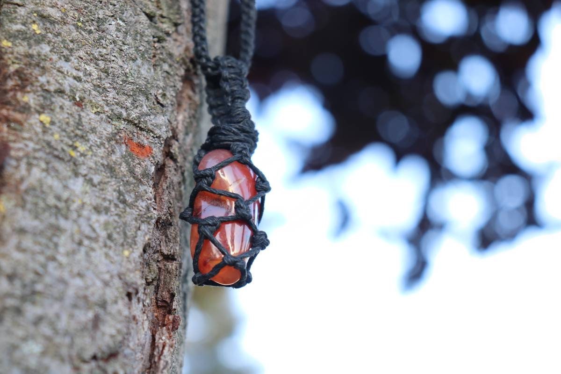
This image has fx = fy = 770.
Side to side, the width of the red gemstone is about 14 mm.
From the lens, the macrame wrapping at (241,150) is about 171 mm away.
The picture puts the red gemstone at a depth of 166 mm.
